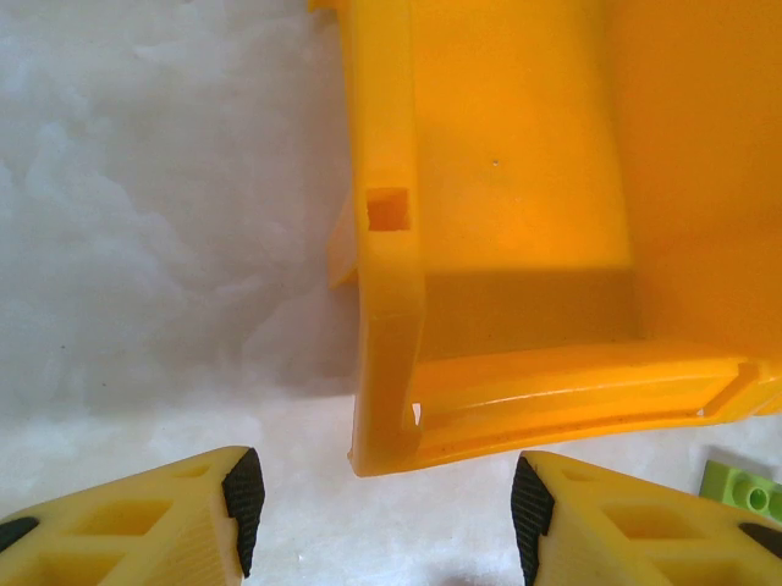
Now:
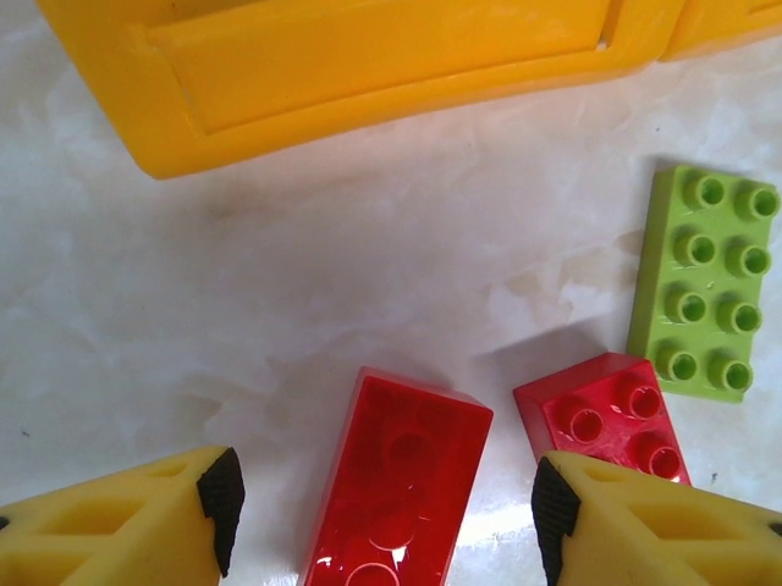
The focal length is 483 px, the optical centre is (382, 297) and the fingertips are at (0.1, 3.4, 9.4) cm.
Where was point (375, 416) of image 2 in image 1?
out of view
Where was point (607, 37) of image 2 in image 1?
[707, 409]
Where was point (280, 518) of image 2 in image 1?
out of view
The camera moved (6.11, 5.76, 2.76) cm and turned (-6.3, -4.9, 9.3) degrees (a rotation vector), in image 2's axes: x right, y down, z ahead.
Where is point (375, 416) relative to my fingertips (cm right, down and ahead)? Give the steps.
In image 1: out of view, so can't triangulate
Depth ≈ 11.6 cm
Right of the camera = (x - centre x) × depth / focal length = (375 - 382) × 11.6 / 483 = -0.2 cm
Down from the camera = (y - centre y) × depth / focal length = (416 - 297) × 11.6 / 483 = 2.9 cm
From the fingertips = (right, down, depth) - fingertips = (-0.2, 2.9, 11.6) - (0.1, 3.4, 9.4) = (-0.3, -0.5, 2.2) cm
Between the fingers? no
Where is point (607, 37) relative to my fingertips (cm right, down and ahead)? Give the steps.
In image 1: (707, 409)
Lens distortion: small
With the camera's turn undone = (707, 409) rotated by (6.3, 4.9, -9.3) degrees = (776, 300)
Disparity in y = 300 - 37 = 263 px
Pixels from centre = 300 - 297 = 3 px
Depth = (focal length × move down - pixels from centre × move ahead) / disparity = (483 × 5.76 - 3 × 2.76) / 263 = (2782.08 - 8.28) / 263 = 2773.8 / 263 = 10.5 cm
Right of the camera = (x - centre x) × depth / focal length = (607 - 382) × 10.5 / 483 = 4.9 cm
Down from the camera = (y - centre y) × depth / focal length = (37 - 297) × 10.5 / 483 = -5.7 cm
From the fingertips = (right, down, depth) - fingertips = (4.9, -5.7, 10.5) - (0.1, 3.4, 9.4) = (4.8, -9.1, 1.1) cm
Between the fingers? no
